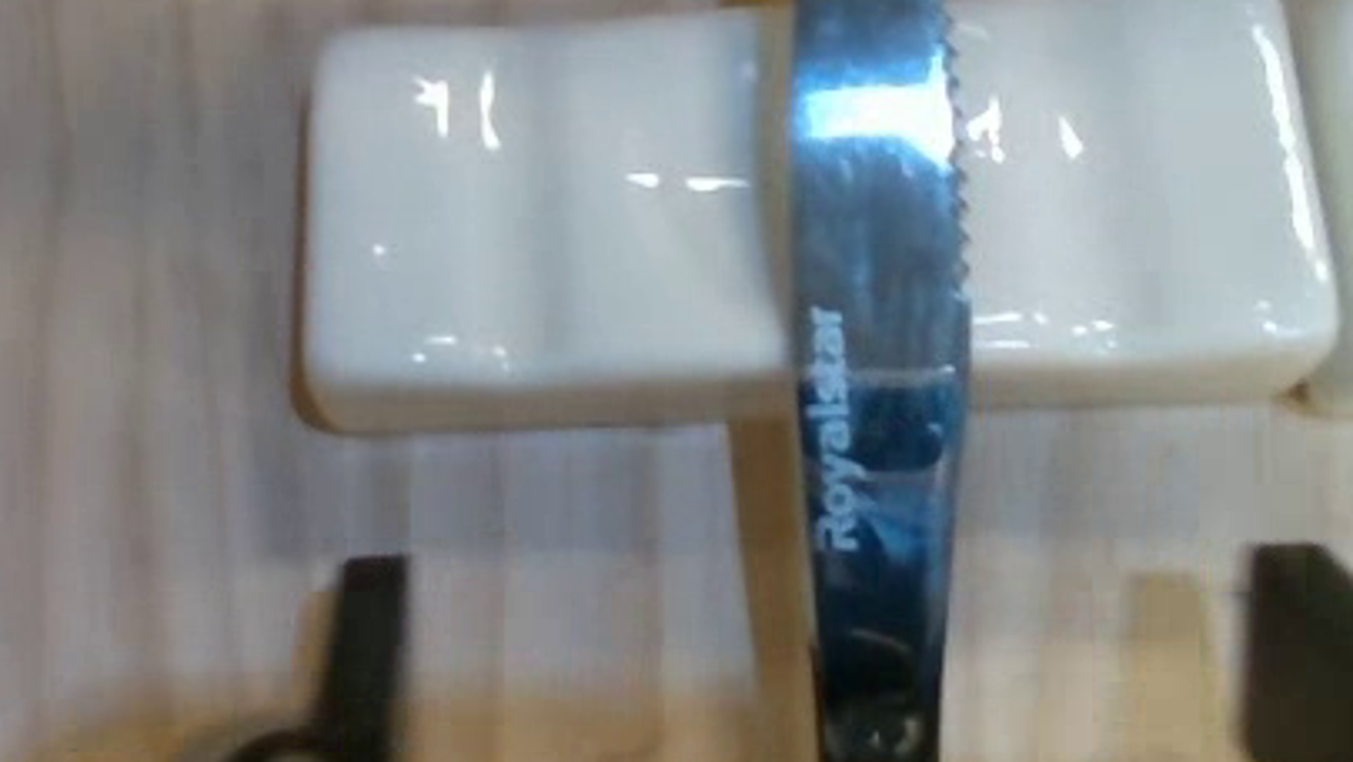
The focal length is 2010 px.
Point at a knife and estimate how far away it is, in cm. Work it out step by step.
Position in the image: (870, 145)
Edge pixels: (794, 281), (965, 275)
Size in the image = sqrt((965 - 794)^2 + (281 - 275)^2) = 171 px
Real size ≈ 1.7 cm
Distance = focal length * real size / size in the image = 2010 * 1.7 / 171 = 20.0 cm
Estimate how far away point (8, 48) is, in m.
0.245
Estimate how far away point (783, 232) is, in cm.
21.2
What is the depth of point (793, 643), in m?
0.222
